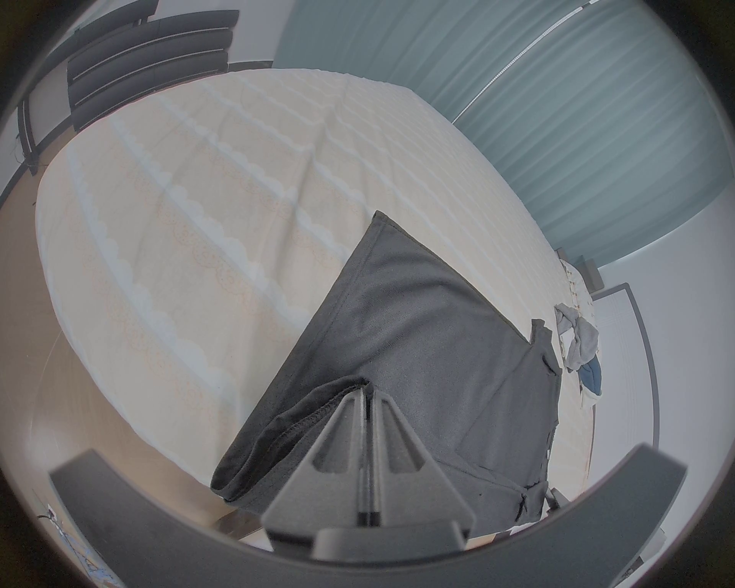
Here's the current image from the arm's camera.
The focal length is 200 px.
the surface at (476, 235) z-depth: 35 centimeters.
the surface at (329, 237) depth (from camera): 19 centimeters.
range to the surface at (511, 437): 21 centimeters.
